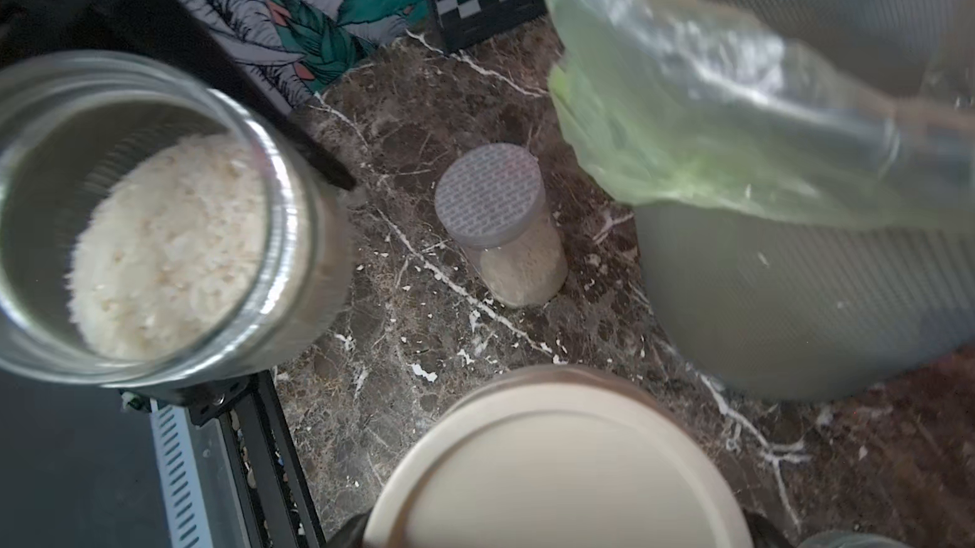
Query: Suppose the beige lid were placed in the dotted-lid jar's spot. Would it appear smaller in the camera image than it does now?
Result: Yes
Query: If the picture loses rows of pixels from its bottom, does the dotted-lid jar outlast the beige lid?
Result: Yes
Query: Assuming they are the same real size, which would fill less of this camera's frame, the beige lid or the dotted-lid jar?
Result: The dotted-lid jar
Query: Nudging the dotted-lid jar sideways with fingers on its right side in the camera's view: away from the gripper or toward the gripper?
Result: Away from the gripper
Query: After rotating the image 180 degrees, would the dotted-lid jar be shown higher than the beige lid?
Result: No
